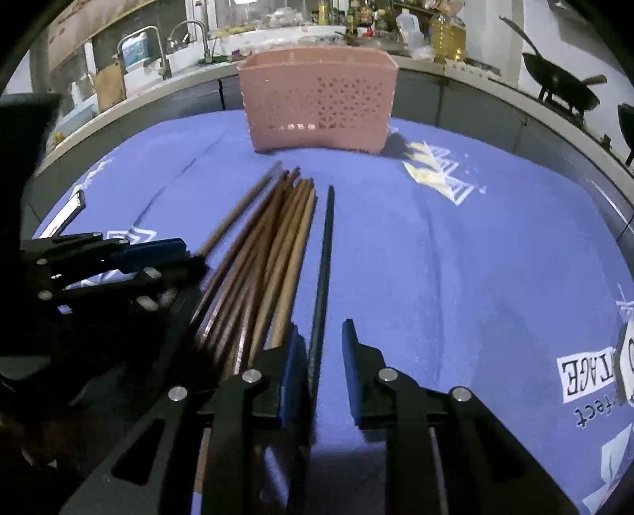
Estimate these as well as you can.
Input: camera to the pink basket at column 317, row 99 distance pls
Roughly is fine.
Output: roughly 8 inches
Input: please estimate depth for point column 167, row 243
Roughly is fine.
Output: roughly 5 inches
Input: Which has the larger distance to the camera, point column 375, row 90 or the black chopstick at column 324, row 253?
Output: point column 375, row 90
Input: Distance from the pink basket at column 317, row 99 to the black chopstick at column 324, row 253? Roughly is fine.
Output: roughly 7 inches
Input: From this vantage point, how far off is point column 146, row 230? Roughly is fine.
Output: roughly 7 inches
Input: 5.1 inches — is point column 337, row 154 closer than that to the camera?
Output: no
